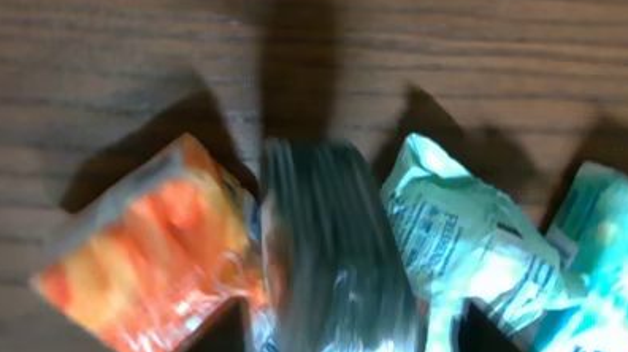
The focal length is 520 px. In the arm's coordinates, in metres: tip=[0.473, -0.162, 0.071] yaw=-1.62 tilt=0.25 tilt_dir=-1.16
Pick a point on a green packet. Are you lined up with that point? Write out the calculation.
Green packet: pixel (479, 256)
Going straight down, the gripper lands at: (343, 327)
Offset right in the picture ≈ 0.050 m
Offset up in the picture ≈ -0.017 m, ignoring height (the point only appears above the landing spot because of the viewpoint)
Picture right, in the arm's axes = (cos(yaw), sin(yaw)) = (cos(-1.62), sin(-1.62)) = (-0.049, -0.999)
Picture up, in the arm's axes = (-sin(yaw), cos(yaw)) = (0.999, -0.049)
Move = offset right × picture right + offset up × picture up = 0.050 × (-0.049, -0.999) + (-0.017) × (0.999, -0.049) = (-0.019, -0.049) m
Target = tip + move = (0.473, -0.162) + (-0.019, -0.049) = (0.454, -0.211) m
Distance to move = √((-0.019)² + (-0.049)²) = 0.053 m
Lined up (within 0.02 m)? 0.053 ≥ 0.02, so no
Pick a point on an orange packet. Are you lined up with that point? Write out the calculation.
Orange packet: pixel (162, 260)
Going straight down, the gripper lands at: (343, 327)
Offset right in the picture ≈ -0.038 m
Offset up in the picture ≈ -0.010 m, ignoring height (the point only appears above the landing spot because of the viewpoint)
Picture right, in the arm's axes = (cos(yaw), sin(yaw)) = (cos(-1.62), sin(-1.62)) = (-0.049, -0.999)
Picture up, in the arm's axes = (-sin(yaw), cos(yaw)) = (0.999, -0.049)
Move = offset right × picture right + offset up × picture up = -0.038 × (-0.049, -0.999) + (-0.010) × (0.999, -0.049) = (-0.008, 0.038) m
Target = tip + move = (0.473, -0.162) + (-0.008, 0.038) = (0.465, -0.124) m
Distance to move = √((-0.008)² + 0.038²) = 0.039 m
Lined up (within 0.02 m)? 0.039 ≥ 0.02, so no
